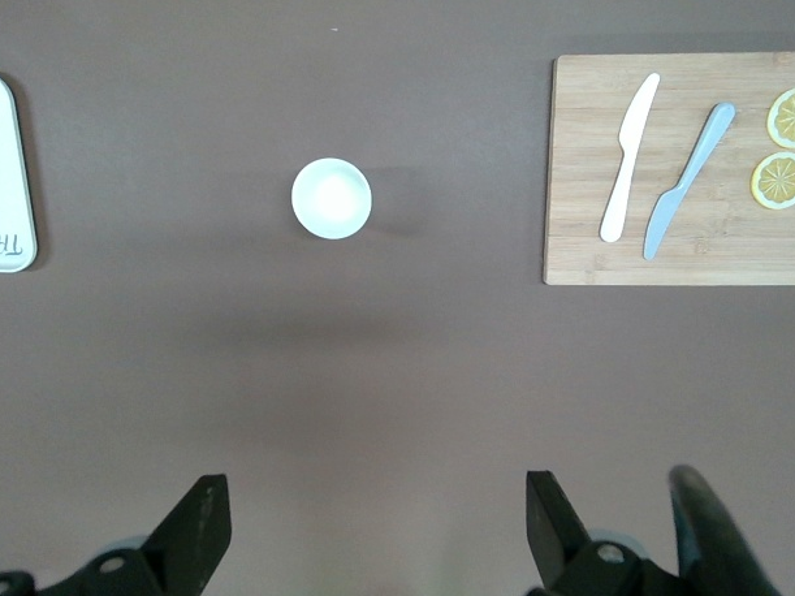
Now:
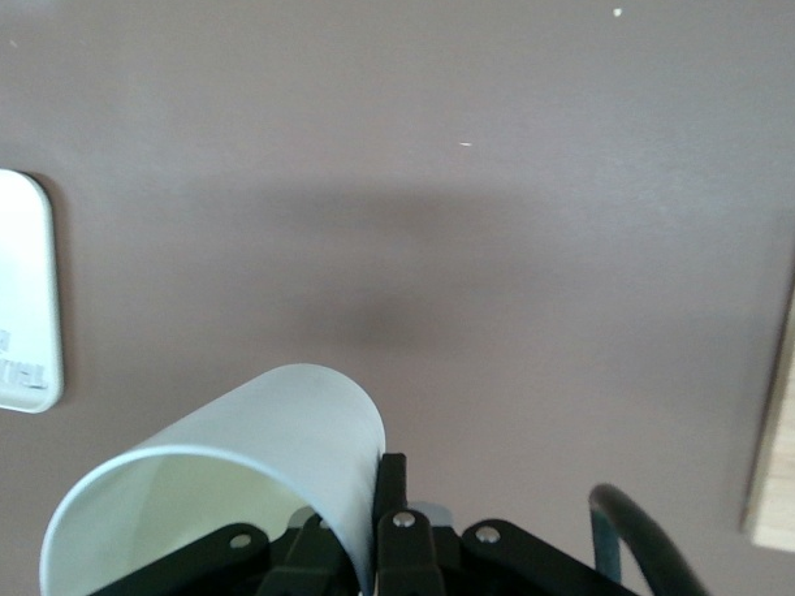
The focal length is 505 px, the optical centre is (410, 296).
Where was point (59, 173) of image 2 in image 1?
[17, 70]
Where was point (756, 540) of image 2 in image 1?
[548, 281]
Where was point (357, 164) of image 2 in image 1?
[260, 48]
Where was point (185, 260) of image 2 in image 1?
[134, 133]
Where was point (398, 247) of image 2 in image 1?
[296, 107]
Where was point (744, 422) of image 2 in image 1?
[534, 205]
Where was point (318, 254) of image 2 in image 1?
[237, 118]
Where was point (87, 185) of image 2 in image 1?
[45, 79]
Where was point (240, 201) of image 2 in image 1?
[174, 82]
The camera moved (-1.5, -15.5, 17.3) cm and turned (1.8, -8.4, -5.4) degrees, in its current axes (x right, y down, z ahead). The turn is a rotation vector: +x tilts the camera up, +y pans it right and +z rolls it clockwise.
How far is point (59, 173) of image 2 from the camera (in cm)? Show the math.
Same point in image 1: (17, 70)
Lens distortion: small
With the camera's turn undone = (17, 70) rotated by (-1.8, 8.4, 5.4) degrees = (148, 79)
Disparity in y = 79 − 173 = -94 px
Pixels from centre = 79 − 296 = -217 px
Depth = (focal length × move down − pixels from centre × move ahead) / disparity = (505 × (-15.5) − (-217) × 17.3) / (-94) = (-7827.5 − (-3754.1)) / (-94) = -4073.4 / (-94) = 43.3 cm
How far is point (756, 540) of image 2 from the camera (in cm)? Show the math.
Same point in image 1: (548, 281)
Lens distortion: small
With the camera's turn undone = (548, 281) rotated by (-1.8, 8.4, 5.4) degrees = (631, 314)
Disparity in y = 314 − 540 = -226 px
Pixels from centre = 314 − 296 = 18 px
Depth = (focal length × move down − pixels from centre × move ahead) / disparity = (505 × (-15.5) − 18 × 17.3) / (-226) = (-7827.5 − 311.4) / (-226) = -8138.9 / (-226) = 36.0 cm
